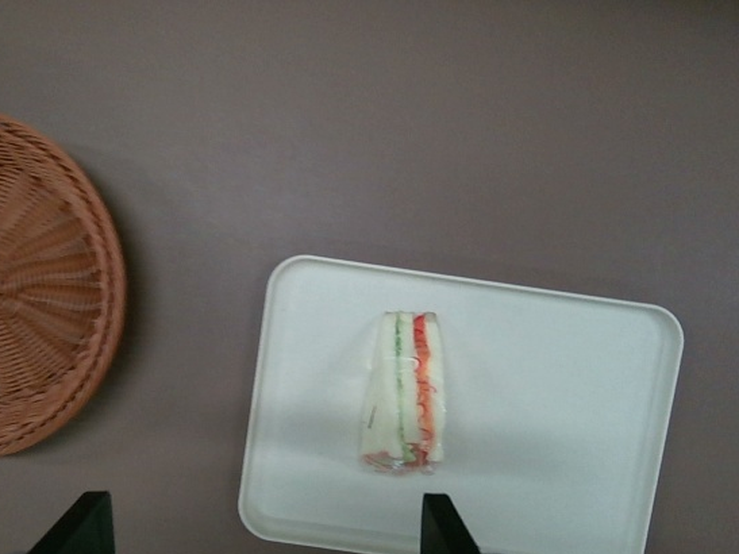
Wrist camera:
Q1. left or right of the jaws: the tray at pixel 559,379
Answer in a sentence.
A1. Relative to my fingers, the tray at pixel 559,379 is on my right.

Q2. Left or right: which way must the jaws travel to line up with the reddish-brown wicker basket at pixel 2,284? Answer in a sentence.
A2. To grasp the reddish-brown wicker basket at pixel 2,284, the jaws have to slide left.

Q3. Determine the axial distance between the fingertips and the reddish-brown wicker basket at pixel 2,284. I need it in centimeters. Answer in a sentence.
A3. Projected onto the approach axis, the distance from the fingertips to the reddish-brown wicker basket at pixel 2,284 comes to 31.8 cm.

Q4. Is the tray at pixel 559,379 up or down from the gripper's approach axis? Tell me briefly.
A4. Move the gripper down.

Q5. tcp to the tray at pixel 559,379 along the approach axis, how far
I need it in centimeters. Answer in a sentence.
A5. Along the tool axis, the tray at pixel 559,379 sits beyond the tool tip by 31.6 cm.

